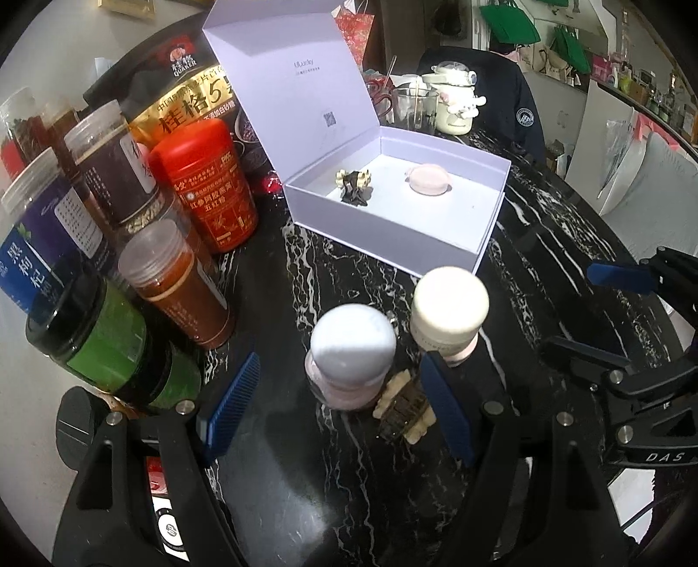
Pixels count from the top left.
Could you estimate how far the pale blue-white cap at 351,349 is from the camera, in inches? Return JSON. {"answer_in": 5.6}
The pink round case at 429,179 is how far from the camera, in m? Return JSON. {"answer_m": 0.332}
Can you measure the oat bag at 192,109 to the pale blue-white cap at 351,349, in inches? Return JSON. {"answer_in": 13.2}
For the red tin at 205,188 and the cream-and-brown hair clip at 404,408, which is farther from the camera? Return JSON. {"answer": "red tin"}
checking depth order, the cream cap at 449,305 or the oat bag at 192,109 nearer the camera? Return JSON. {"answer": "cream cap"}
